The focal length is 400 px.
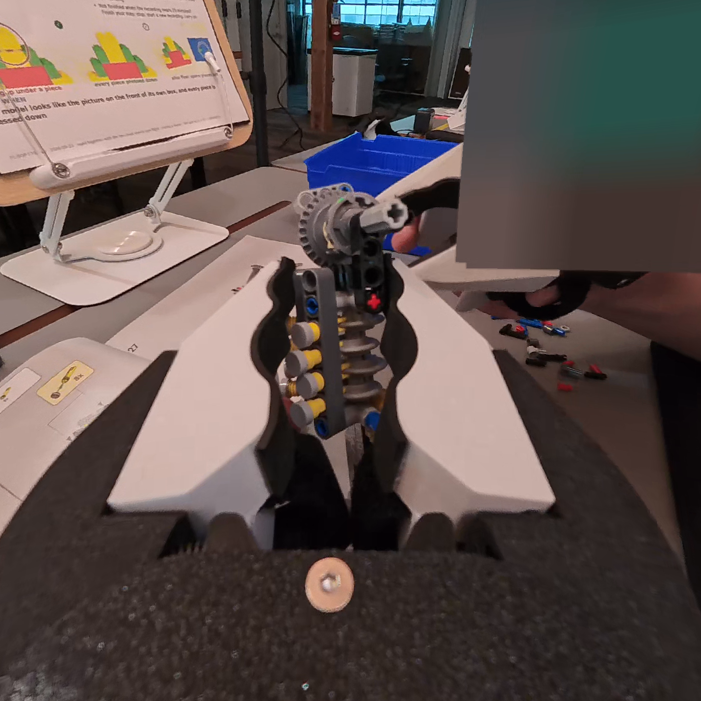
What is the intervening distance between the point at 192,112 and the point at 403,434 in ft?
1.518

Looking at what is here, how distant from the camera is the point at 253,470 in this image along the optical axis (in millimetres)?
70

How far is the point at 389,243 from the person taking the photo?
0.500 metres

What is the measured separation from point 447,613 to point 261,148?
874mm

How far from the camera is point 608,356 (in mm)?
372

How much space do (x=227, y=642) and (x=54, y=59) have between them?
43.8cm

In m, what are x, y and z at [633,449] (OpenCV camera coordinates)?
(0.198, 0.066, 0.295)

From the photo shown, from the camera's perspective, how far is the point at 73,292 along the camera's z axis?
395 mm

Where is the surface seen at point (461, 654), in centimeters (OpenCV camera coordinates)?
(1.2, 3.3, 4.8)

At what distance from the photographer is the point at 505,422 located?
8.0 cm

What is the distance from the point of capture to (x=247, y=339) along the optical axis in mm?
97

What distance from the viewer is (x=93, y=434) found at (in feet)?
0.241

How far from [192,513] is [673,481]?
0.315 metres

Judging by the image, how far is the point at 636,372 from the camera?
1.175ft

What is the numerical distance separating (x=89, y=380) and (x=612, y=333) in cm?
46.3

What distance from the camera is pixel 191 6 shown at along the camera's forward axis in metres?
0.392

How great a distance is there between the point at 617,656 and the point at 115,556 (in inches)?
2.52

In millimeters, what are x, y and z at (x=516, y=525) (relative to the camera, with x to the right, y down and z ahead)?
(25, 26, 65)
